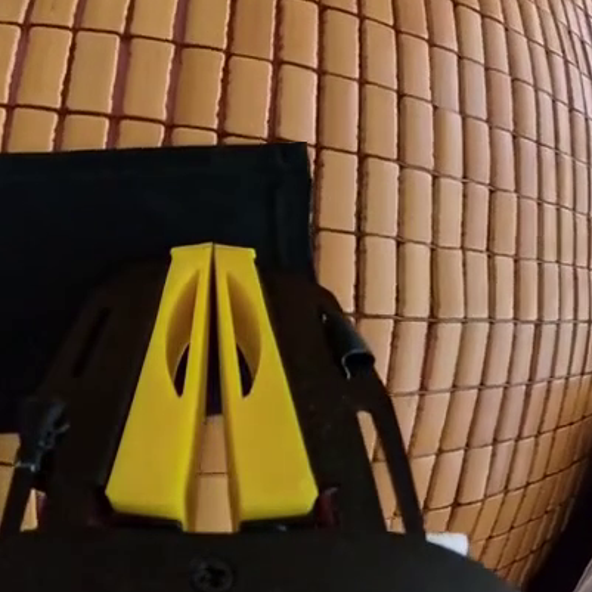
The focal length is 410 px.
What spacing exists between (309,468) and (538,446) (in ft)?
0.833

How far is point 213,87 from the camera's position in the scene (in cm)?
15.3

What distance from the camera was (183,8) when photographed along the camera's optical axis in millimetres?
146

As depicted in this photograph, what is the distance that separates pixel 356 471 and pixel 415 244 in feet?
0.482

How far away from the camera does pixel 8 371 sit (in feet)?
0.425

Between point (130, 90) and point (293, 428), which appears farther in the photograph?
point (130, 90)

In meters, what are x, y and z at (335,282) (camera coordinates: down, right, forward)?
(-0.006, 0.017, 0.180)

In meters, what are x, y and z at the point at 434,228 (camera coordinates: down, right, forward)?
(-0.032, 0.070, 0.202)

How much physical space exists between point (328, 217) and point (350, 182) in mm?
20

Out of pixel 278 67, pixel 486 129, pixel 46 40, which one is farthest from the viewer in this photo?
pixel 486 129

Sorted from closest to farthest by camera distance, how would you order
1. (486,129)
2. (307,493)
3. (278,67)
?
1. (307,493)
2. (278,67)
3. (486,129)

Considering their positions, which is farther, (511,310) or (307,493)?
(511,310)

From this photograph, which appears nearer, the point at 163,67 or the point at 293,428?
the point at 293,428

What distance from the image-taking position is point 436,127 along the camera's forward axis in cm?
19.9

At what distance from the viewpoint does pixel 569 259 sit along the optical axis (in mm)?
247

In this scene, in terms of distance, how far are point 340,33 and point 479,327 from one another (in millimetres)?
164

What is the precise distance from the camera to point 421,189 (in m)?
0.195

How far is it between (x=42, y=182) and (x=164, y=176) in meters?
0.047

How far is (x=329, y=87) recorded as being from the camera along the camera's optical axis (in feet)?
0.567

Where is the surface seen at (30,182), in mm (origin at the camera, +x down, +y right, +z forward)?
(-41, -98, 127)

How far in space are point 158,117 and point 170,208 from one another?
38 mm

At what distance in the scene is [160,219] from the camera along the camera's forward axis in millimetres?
149

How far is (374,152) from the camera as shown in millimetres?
183
